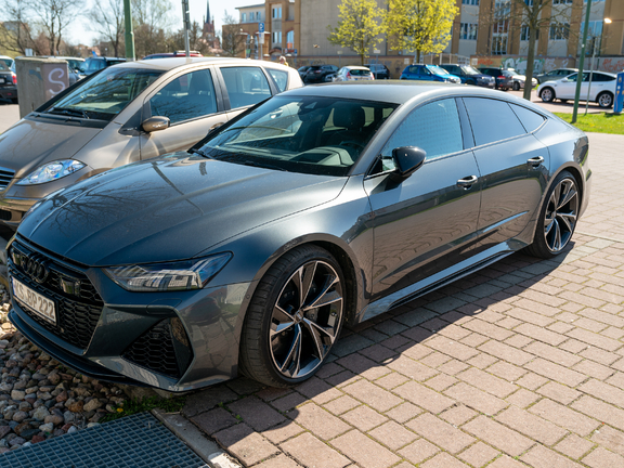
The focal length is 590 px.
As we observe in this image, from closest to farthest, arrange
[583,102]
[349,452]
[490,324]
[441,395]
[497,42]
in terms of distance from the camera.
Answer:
[349,452] → [441,395] → [490,324] → [583,102] → [497,42]

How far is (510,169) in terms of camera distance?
4.58 metres

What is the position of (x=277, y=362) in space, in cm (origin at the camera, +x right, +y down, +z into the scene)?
(-18, 68, 314)

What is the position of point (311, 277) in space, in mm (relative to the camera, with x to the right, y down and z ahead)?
(-3, 236, 3168)

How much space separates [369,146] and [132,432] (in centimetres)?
211

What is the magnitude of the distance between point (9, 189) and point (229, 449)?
141 inches

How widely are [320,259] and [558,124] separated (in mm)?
3412

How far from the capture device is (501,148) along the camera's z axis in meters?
4.58

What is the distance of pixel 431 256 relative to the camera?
4.01 meters

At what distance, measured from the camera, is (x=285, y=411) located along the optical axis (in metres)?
3.04

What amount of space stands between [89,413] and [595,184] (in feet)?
27.7

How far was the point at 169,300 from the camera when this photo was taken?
268 cm

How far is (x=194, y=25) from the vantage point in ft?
223

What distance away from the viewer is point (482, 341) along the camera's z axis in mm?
3901

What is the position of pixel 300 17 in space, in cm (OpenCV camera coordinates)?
(-135, -2562, 6993)

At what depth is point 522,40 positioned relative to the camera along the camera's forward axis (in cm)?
6109

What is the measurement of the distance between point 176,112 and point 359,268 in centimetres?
349

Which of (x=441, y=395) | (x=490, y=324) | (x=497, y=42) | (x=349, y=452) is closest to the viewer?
(x=349, y=452)

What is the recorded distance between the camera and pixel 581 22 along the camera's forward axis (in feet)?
180

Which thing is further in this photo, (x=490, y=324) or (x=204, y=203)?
(x=490, y=324)

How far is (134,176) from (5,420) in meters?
1.55

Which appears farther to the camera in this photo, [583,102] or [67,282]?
[583,102]

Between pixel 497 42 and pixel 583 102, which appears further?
pixel 497 42
